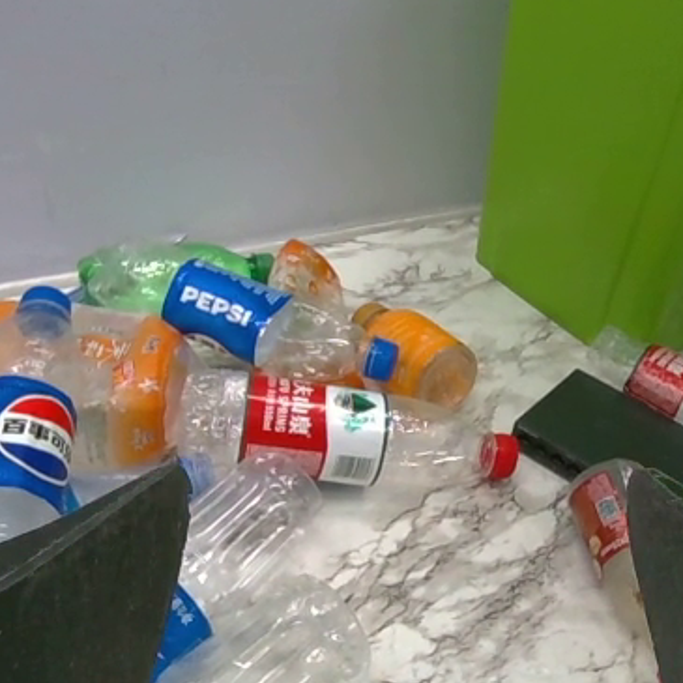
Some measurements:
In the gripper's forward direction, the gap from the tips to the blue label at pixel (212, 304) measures 0.301 metres.
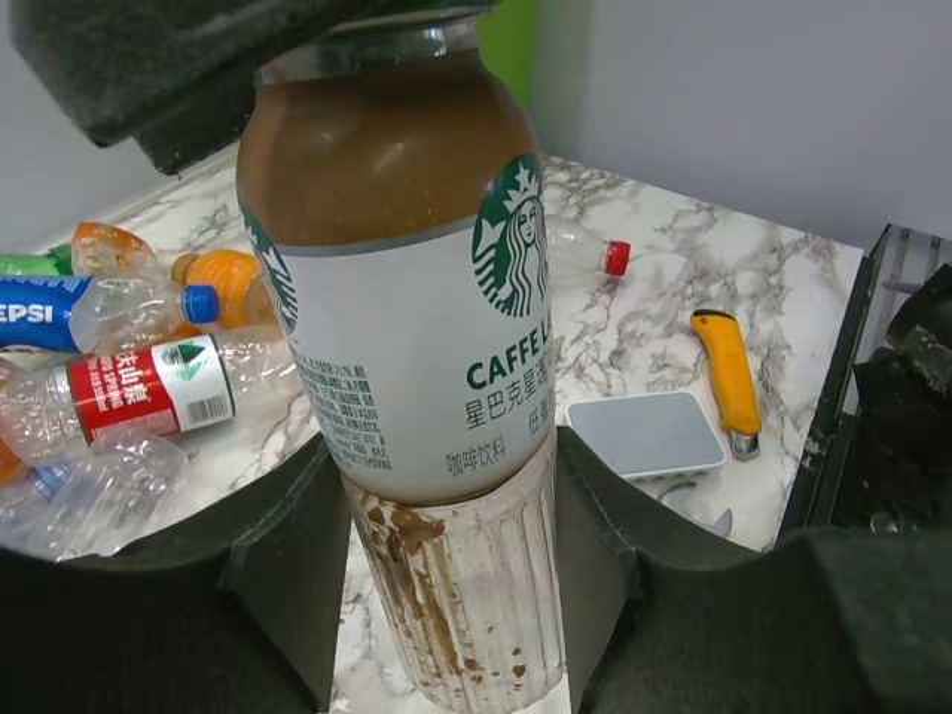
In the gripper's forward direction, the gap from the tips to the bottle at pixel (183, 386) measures 0.158 metres.
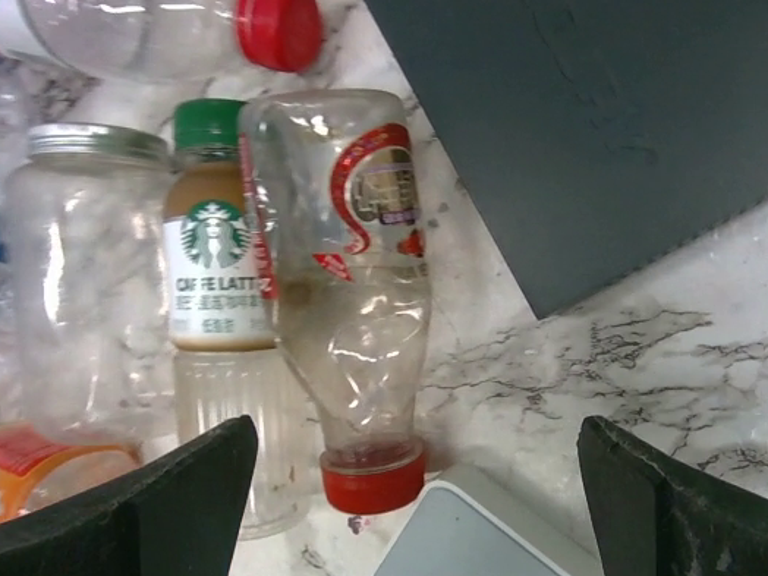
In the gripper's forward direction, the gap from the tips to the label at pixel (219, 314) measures 0.067 metres.
